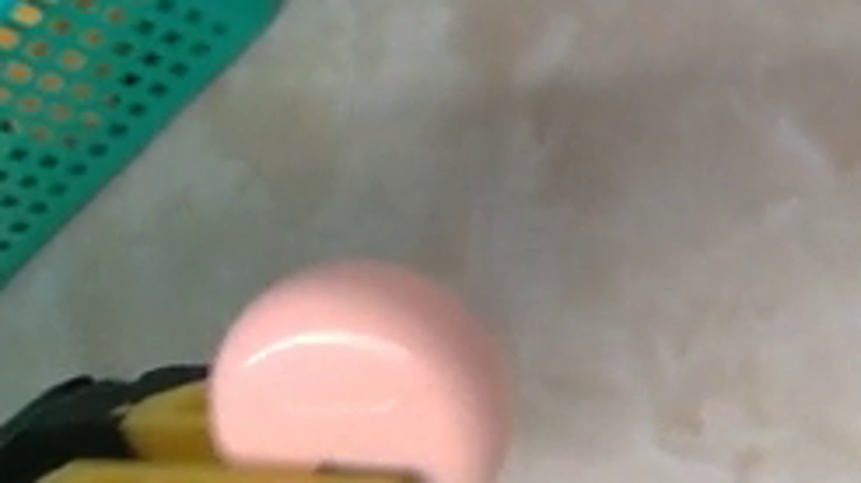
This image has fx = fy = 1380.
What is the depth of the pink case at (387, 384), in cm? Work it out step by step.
Actual size ≈ 4.7 cm
Edge pixels: (225, 337), (510, 420)
Size in pixels = √((510 − 225)² + (420 − 337)²) = 297 px
Distance = focal length × actual size / size in pixels = 1380 × 4.7 / 297 = 21.8 cm
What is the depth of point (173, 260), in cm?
47.0
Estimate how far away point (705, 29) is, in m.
0.39
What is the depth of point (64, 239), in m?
0.51
